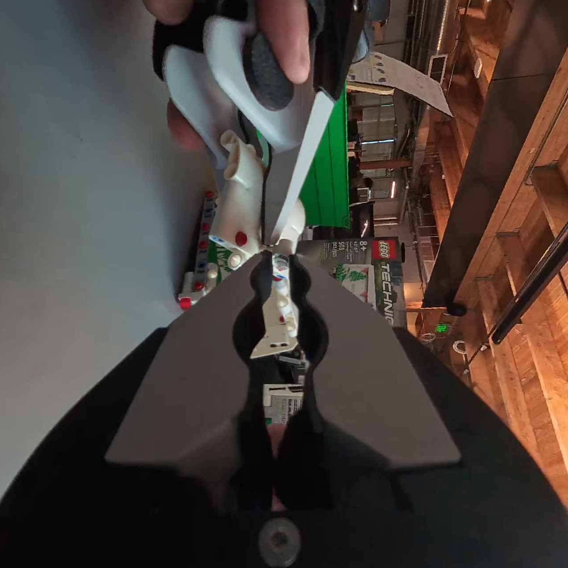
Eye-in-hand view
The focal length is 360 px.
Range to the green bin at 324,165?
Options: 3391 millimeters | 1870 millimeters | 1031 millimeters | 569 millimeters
569 millimeters
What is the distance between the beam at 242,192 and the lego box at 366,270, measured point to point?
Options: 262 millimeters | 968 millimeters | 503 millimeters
503 millimeters
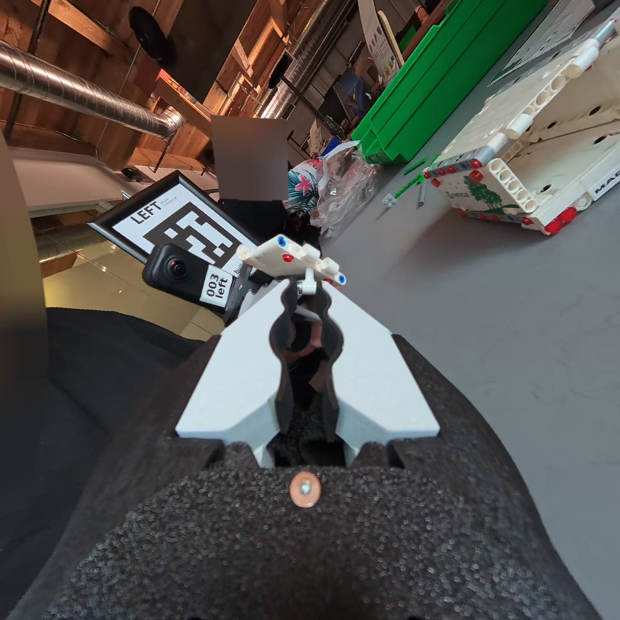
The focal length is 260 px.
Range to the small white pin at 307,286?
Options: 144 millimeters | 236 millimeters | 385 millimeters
144 millimeters
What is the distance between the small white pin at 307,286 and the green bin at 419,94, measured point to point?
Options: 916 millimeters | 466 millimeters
466 millimeters
